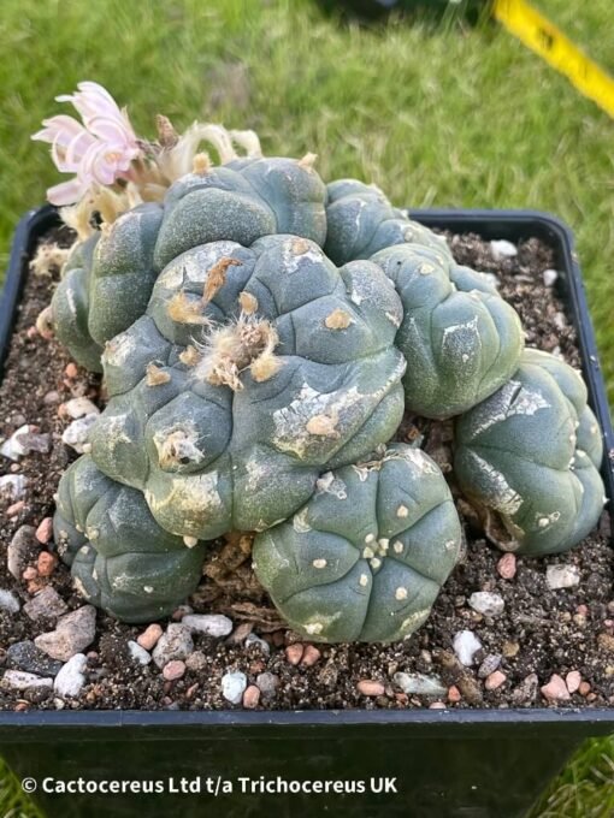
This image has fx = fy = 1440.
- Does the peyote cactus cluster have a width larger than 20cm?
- No.
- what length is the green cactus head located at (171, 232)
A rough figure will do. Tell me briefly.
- I'd say 6cm.
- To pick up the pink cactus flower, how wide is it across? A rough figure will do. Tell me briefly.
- Around 2cm, I'd say.
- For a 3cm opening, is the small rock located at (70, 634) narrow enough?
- Yes.
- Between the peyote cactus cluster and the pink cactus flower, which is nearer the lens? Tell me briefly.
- The closer one is the peyote cactus cluster.
